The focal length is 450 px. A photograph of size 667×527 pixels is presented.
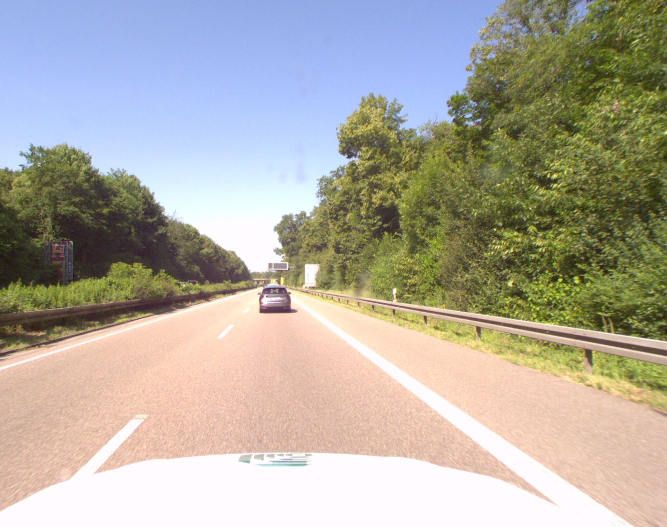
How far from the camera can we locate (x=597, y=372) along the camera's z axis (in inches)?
298

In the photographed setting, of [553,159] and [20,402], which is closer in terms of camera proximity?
[20,402]

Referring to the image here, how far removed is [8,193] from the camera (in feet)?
195

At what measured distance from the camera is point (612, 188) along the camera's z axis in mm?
12051

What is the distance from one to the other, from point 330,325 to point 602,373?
10.3 m

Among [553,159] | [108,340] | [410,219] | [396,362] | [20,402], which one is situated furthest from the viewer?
[410,219]

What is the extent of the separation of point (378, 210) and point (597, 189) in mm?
30638

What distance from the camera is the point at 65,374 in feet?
24.1

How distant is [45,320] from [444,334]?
1174 cm

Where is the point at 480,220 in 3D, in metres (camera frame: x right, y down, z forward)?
(5.10, -1.48, 17.34)

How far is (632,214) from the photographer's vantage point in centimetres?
1114

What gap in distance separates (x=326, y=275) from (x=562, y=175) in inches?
1967

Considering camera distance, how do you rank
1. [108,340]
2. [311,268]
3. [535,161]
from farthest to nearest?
[311,268]
[535,161]
[108,340]

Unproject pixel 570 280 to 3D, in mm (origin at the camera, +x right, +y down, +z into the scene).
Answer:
(6113, 461, 13041)

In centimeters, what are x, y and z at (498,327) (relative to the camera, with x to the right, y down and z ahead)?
(356, 144, 1074)

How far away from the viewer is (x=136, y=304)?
21285 millimetres

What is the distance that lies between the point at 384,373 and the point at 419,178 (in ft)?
58.7

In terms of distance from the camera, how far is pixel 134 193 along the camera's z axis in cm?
6929

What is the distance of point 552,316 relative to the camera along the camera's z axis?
12725 mm

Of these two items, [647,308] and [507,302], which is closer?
[647,308]

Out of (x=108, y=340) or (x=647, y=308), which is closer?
(x=647, y=308)

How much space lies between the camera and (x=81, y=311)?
14876 millimetres

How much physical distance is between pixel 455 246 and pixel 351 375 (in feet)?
36.6
